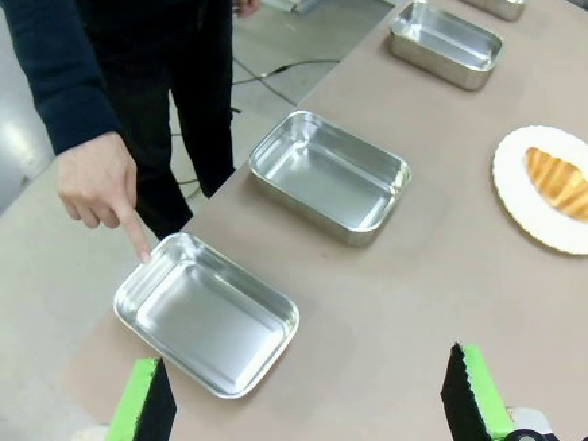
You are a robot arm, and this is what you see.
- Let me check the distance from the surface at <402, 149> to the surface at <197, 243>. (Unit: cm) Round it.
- 33cm
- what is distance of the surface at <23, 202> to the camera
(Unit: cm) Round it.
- 171cm
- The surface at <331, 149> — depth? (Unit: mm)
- 669mm
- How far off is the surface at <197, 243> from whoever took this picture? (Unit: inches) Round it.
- 21in
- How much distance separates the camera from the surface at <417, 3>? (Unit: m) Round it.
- 0.80m
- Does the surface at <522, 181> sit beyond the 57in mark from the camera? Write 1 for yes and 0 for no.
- 0
